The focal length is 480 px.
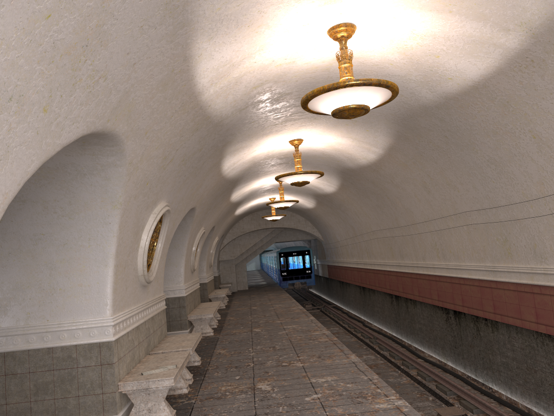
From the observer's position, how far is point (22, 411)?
16.7 ft

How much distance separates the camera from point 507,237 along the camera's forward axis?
7.39 meters

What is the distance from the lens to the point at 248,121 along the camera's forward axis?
24.2 ft

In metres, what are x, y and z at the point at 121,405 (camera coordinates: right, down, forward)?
(-1.72, 2.18, 5.30)

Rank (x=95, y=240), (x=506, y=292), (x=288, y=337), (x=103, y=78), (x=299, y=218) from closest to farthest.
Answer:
(x=103, y=78) < (x=95, y=240) < (x=506, y=292) < (x=288, y=337) < (x=299, y=218)

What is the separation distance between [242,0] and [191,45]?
0.55 meters

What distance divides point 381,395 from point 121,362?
3014mm

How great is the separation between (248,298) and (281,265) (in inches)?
340

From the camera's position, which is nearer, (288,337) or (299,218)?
(288,337)

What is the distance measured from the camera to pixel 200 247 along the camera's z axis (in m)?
13.4

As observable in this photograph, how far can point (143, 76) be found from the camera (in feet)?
12.4

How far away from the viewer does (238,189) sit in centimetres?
1352

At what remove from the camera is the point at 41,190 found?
15.7 ft

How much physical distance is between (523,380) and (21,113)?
7.93 metres

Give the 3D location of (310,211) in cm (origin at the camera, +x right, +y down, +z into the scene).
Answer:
(148, 15, 2104)

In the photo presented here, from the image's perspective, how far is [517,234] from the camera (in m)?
7.09

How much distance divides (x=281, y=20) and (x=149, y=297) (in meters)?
4.58

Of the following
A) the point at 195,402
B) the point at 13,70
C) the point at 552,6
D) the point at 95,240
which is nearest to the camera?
the point at 13,70

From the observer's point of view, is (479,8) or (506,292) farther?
(506,292)

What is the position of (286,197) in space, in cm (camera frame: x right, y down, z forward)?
(38, -41, 1943)

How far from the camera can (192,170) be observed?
753 cm

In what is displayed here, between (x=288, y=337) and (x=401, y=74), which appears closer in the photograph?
(x=401, y=74)

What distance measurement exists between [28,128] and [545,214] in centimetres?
614
